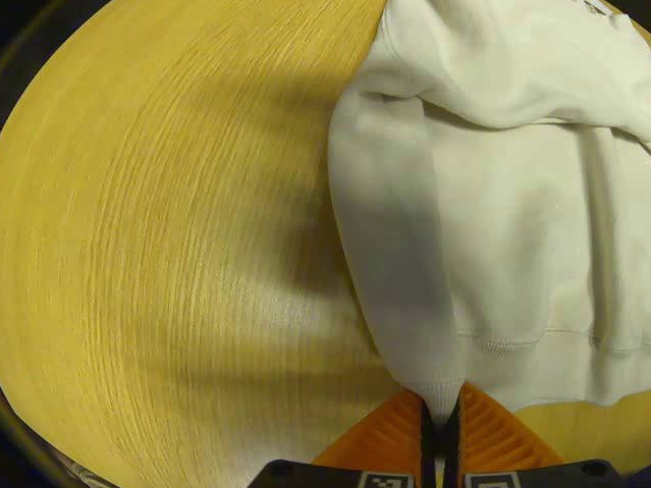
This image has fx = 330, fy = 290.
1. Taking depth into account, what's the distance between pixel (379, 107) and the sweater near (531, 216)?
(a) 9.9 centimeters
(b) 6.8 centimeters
a
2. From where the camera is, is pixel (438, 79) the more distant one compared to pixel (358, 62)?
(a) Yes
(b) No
b
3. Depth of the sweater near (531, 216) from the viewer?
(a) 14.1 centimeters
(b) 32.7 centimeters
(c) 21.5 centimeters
a
